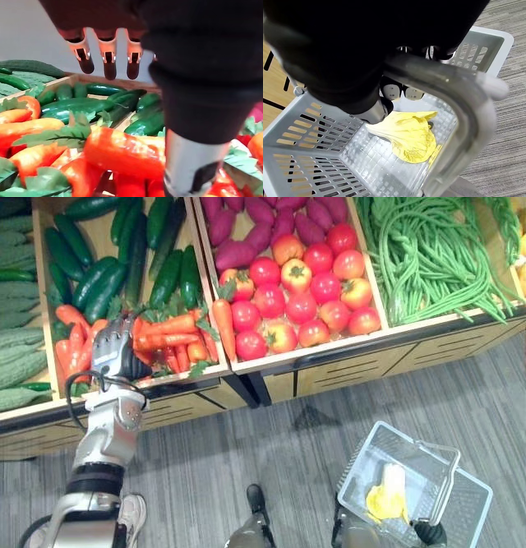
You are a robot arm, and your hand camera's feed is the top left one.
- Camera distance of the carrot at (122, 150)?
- 0.118 meters
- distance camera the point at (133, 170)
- 0.118 meters
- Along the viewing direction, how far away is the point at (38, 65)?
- 0.517 meters
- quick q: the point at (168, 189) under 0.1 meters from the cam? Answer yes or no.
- yes
